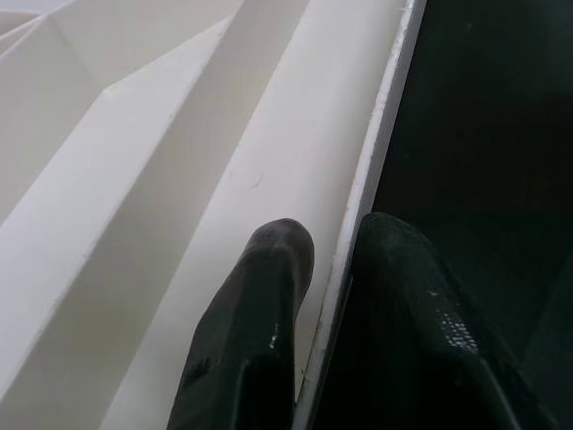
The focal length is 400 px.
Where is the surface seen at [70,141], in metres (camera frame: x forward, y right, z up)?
(0.211, -0.114, 0.039)

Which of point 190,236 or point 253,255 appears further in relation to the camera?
point 190,236

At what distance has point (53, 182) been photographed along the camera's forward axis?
196 millimetres

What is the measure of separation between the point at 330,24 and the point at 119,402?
19.0 cm

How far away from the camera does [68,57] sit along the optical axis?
206 millimetres

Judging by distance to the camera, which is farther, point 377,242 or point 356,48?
point 356,48

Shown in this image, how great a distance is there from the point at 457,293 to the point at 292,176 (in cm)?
10.8

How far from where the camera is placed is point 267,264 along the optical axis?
2.85 inches

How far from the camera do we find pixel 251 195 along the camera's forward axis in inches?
6.35

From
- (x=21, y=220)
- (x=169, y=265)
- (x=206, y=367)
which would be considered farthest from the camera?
(x=21, y=220)

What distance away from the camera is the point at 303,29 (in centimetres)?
20.9

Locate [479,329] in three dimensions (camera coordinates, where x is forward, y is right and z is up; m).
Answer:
(0.057, 0.028, -0.017)

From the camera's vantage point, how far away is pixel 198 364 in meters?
0.063

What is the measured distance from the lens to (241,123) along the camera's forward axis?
0.177m

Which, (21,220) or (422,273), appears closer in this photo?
(422,273)

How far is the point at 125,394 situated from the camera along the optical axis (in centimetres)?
12.3

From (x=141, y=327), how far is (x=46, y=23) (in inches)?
6.36

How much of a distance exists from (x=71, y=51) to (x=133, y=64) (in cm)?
3.2

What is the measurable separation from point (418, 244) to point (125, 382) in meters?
0.101

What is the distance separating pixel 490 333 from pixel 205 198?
12.1 cm

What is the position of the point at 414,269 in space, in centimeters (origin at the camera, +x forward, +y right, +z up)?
(6.8, 2.2, -0.9)

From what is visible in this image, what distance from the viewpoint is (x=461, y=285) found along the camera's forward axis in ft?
0.209

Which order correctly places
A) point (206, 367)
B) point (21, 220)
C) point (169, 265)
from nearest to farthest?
point (206, 367) < point (169, 265) < point (21, 220)
